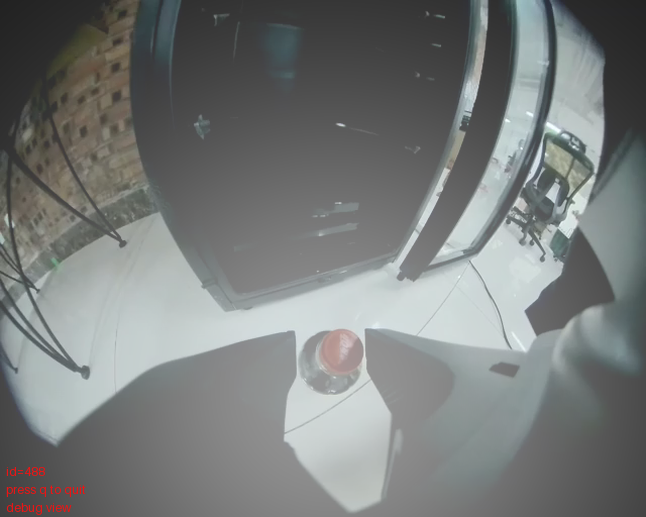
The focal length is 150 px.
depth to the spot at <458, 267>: 0.356 m
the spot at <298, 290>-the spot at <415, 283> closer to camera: The spot at <298, 290>
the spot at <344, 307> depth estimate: 0.271 m
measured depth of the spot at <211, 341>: 0.208 m
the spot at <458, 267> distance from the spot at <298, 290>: 0.444 m
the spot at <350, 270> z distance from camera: 0.276 m
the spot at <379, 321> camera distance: 0.259 m
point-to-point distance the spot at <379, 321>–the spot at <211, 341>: 0.302 m
